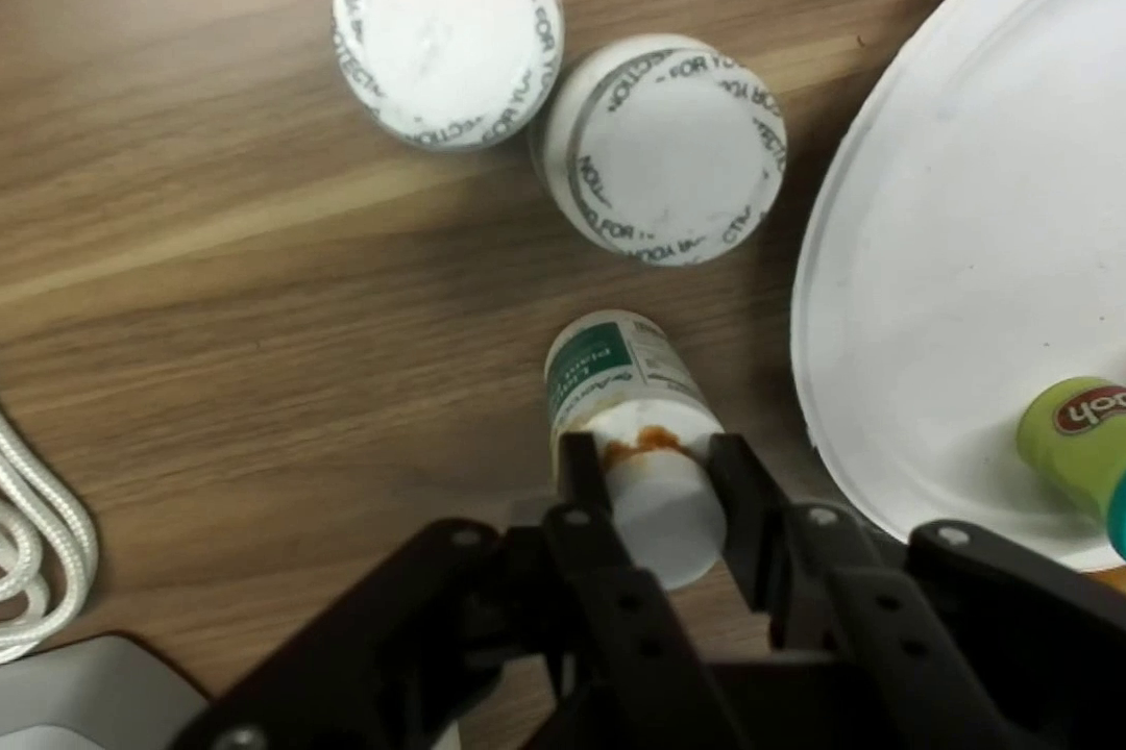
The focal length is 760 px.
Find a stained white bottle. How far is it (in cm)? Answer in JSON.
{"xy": [622, 392], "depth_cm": 17.5}
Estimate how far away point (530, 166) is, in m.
0.221
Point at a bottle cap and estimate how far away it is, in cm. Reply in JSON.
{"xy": [446, 60], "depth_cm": 13.3}
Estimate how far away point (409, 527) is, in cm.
26.5
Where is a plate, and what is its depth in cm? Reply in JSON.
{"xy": [988, 272], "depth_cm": 24.1}
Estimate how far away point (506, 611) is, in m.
0.118
